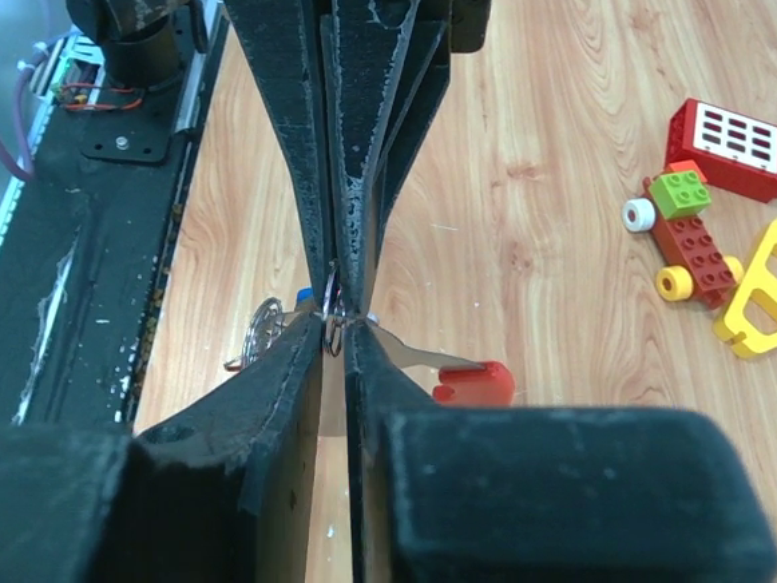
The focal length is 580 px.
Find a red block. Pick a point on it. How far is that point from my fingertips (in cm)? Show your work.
Where the fingertips would meet: pixel (332, 328), depth ≈ 14.9 cm
Red block: pixel (741, 149), depth ≈ 49.8 cm
Ahead = object depth - fingertip depth = 49.8 - 14.9 = 34.9 cm
Right of the fingertips ≈ 34.4 cm
Down from the fingertips ≈ -11.4 cm
Total distance = sqrt(ahead^2 + right^2 + down^2) = sqrt(34.9^2 + 34.4^2 + (-11.4)^2) = 50.3 cm
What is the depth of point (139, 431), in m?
0.384
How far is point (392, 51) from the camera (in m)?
0.114
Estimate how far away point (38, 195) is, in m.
0.455
